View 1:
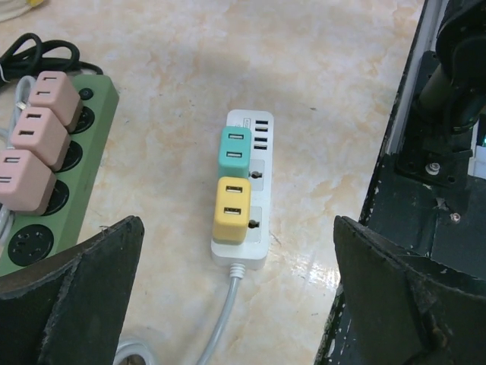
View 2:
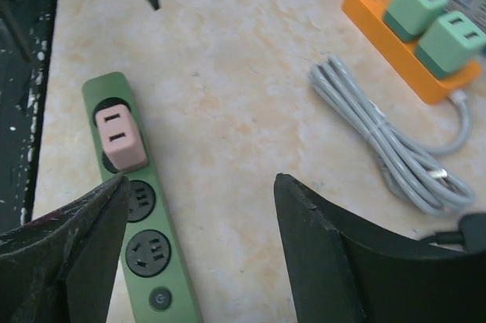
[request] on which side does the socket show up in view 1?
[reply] left
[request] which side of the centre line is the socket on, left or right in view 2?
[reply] left
